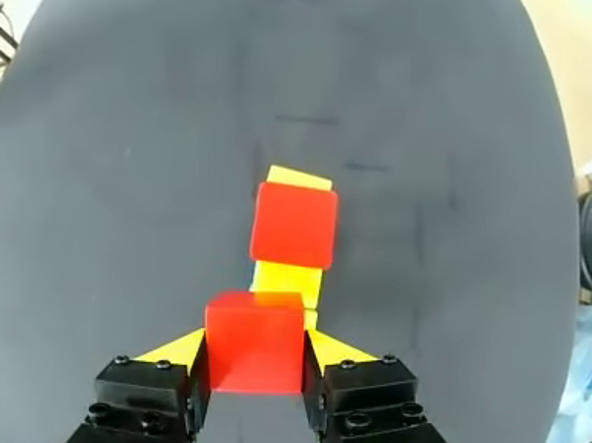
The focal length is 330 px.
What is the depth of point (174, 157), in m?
0.25
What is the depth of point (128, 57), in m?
0.27
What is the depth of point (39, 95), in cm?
26.9
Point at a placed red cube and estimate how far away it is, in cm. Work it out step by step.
Position in the image: (295, 224)
Endpoints: (255, 217), (336, 228)
Span in pixels = sqrt((336 - 255)**2 + (228 - 217)**2) = 82 px
Real span ~ 3.0 cm
Depth = focal length * real span / span in pixels = 330 * 3.0 / 82 = 12.1 cm
